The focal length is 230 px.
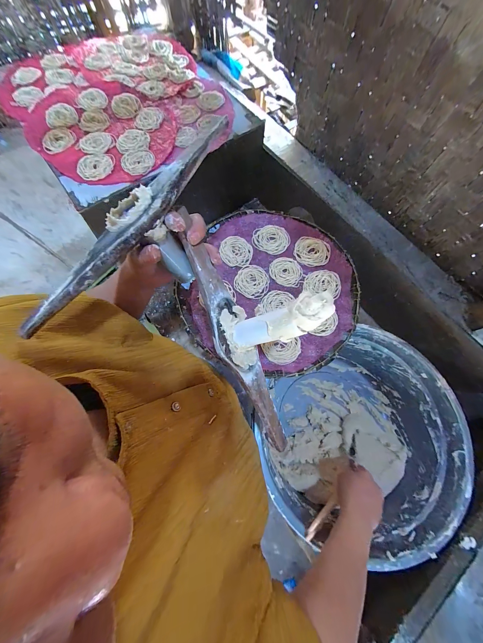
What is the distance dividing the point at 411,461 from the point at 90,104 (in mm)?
1178

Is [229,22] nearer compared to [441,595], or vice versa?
[441,595]

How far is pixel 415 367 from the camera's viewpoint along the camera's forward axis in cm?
50.6

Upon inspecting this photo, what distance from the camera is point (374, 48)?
1.634 ft

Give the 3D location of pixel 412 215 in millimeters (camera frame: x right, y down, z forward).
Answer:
(475, -294, 633)

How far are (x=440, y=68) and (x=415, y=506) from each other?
2.774 ft

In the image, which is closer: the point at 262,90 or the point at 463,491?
the point at 463,491

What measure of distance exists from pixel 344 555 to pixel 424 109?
83.5cm

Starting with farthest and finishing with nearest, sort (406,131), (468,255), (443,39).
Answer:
(468,255)
(406,131)
(443,39)

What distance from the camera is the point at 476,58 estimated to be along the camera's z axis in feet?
1.282

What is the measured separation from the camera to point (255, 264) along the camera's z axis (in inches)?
19.90

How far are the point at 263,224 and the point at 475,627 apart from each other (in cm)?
89.6

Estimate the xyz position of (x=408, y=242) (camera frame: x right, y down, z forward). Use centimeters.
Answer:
(49.7, -23.5, 67.7)

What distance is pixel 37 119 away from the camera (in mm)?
576

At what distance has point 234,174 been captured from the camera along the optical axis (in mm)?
644

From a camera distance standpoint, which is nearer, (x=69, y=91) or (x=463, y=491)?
(x=463, y=491)

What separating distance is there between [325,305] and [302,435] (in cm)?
47.9

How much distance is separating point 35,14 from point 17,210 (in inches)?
25.75

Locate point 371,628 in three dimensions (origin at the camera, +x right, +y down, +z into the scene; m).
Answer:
(0.199, 0.470, 0.349)

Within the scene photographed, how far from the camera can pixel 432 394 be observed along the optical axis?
494 mm

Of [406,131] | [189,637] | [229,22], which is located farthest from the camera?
[229,22]

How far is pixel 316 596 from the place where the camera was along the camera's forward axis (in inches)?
11.05

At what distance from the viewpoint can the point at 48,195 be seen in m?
1.024
